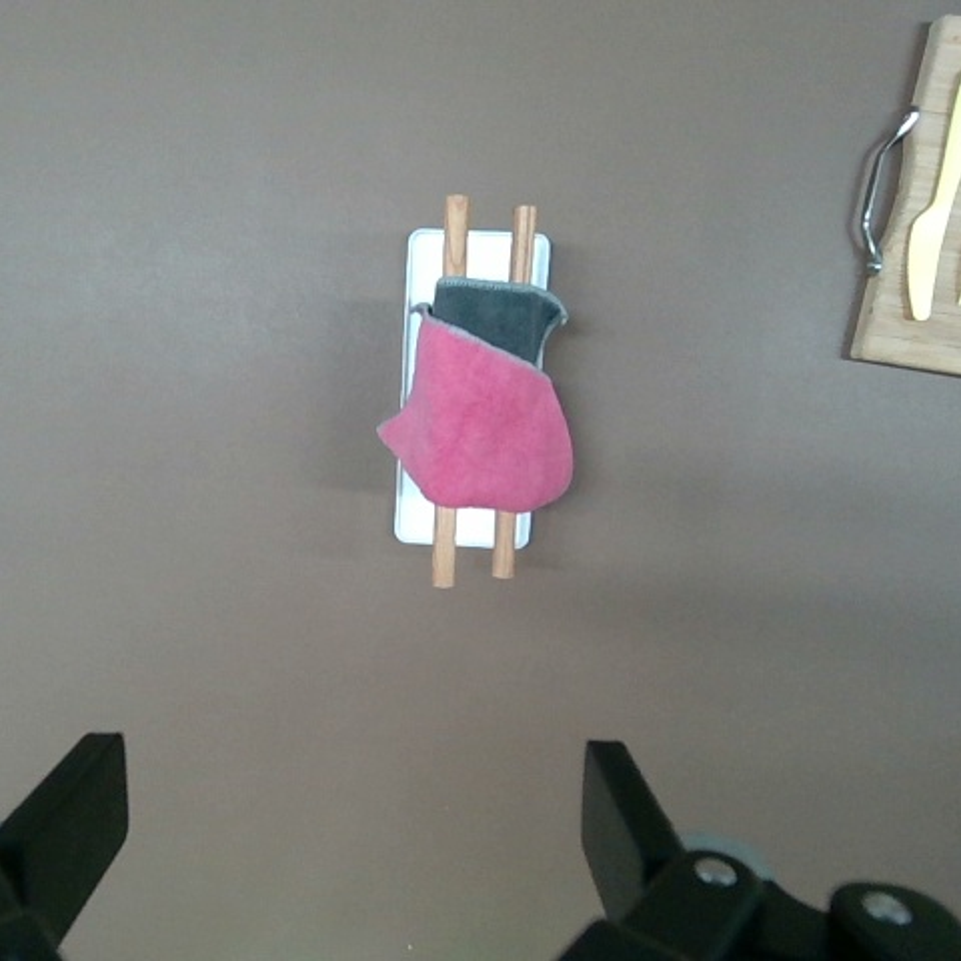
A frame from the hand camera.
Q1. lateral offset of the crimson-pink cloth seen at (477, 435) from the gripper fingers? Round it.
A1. 5 cm right

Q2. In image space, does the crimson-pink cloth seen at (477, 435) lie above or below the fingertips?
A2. above

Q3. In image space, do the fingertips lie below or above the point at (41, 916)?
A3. above

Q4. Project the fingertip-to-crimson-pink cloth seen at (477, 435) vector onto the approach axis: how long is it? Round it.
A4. 32 cm

